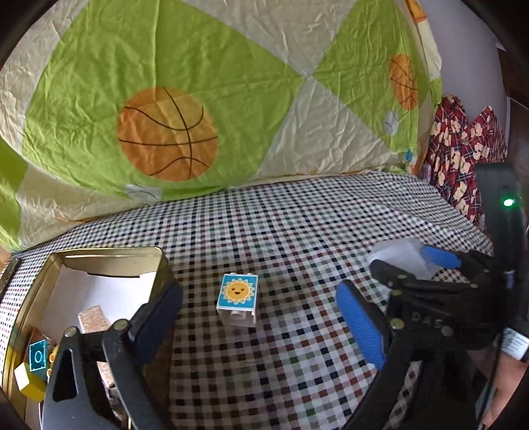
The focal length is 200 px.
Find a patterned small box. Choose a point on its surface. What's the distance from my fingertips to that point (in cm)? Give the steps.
Where the fingertips would meet: pixel (258, 278), depth ≈ 13.1 cm
Patterned small box: pixel (237, 296), depth ≈ 15.9 cm
Ahead = object depth - fingertip depth = 15.9 - 13.1 = 2.8 cm
Right of the fingertips ≈ -1.7 cm
Down from the fingertips ≈ 2.3 cm
Total distance = sqrt(ahead^2 + right^2 + down^2) = sqrt(2.8^2 + (-1.7)^2 + 2.3^2) = 4.0 cm
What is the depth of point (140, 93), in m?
0.20
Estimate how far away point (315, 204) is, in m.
0.32
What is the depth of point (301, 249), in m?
0.24
